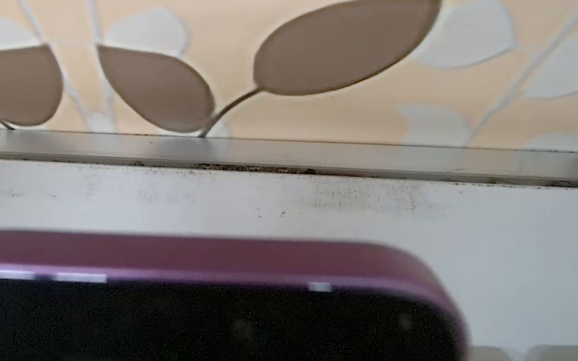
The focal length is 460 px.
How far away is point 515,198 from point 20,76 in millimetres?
343

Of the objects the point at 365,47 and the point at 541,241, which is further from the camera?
the point at 541,241

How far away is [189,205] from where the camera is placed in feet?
1.049

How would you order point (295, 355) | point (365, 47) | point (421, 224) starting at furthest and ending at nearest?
point (421, 224) → point (365, 47) → point (295, 355)

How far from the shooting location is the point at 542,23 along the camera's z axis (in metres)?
0.280

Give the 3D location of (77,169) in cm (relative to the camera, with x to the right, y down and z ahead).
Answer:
(-15.5, -0.6, 31.9)

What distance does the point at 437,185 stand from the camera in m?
0.348

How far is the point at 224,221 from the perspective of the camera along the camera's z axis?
0.318 meters

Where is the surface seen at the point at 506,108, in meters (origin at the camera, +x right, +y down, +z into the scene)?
(0.138, -0.048, 0.345)

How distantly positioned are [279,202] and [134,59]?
0.133 meters

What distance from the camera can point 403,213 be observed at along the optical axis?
0.336m

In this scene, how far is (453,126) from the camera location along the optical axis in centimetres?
36.2

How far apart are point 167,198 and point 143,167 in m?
0.031

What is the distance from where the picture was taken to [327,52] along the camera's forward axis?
289 millimetres

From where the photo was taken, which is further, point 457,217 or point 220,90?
point 457,217

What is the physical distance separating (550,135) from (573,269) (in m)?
0.089

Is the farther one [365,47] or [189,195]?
[189,195]

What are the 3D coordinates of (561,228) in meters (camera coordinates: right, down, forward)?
(0.163, 0.024, 0.345)

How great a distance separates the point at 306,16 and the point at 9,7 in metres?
0.176

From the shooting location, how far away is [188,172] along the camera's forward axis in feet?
1.082

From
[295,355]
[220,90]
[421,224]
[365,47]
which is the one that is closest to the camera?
[295,355]

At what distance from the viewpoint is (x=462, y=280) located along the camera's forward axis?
0.322 metres

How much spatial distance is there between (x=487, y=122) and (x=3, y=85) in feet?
1.130
